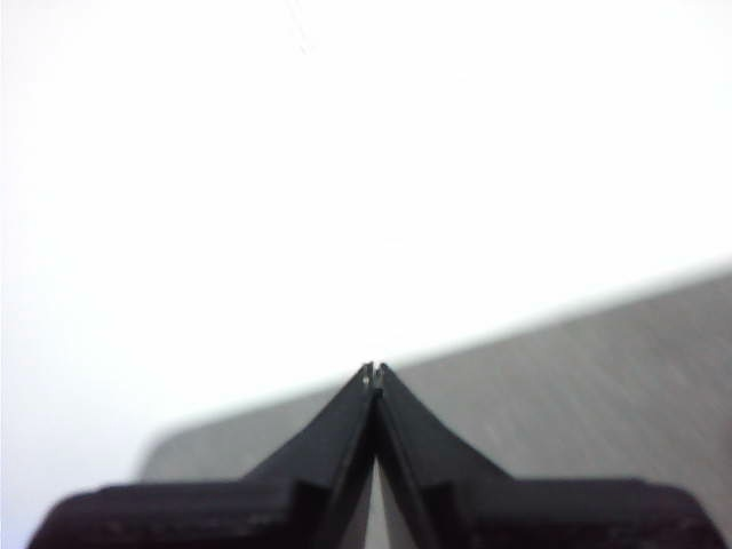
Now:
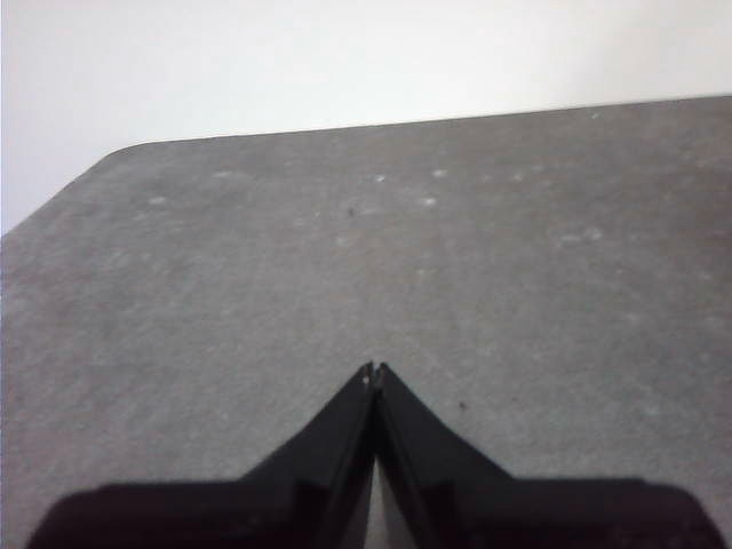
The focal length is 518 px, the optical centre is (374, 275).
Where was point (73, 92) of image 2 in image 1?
[106, 396]
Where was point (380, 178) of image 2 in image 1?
hidden
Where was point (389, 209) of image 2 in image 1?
hidden
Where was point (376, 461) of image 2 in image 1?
on the gripper
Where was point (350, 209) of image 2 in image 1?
hidden
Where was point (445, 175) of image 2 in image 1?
hidden
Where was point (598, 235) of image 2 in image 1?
hidden
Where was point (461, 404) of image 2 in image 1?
out of view
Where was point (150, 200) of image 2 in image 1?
hidden
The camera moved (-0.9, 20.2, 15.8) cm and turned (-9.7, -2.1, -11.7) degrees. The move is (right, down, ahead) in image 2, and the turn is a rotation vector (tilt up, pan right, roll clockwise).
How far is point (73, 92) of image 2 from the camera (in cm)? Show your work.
Match in image 1: (106, 396)
Lens distortion: small
Without the rotation = (106, 396) rotated by (9.7, 2.1, 11.7) degrees = (124, 253)
Disparity in y = 253 - 92 = 161 px
Pixels from centre = 253 - 275 = -22 px
Depth = (focal length * move down - pixels from centre * move ahead) / disparity = (518 * 20.2 - (-22) * 15.8) / 161 = (10463.6 - (-347.6)) / 161 = 10811.2 / 161 = 67.2 cm
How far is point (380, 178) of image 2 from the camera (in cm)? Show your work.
Match in image 1: hidden, so can't triangulate
Depth by eye ≈ 56.5 cm
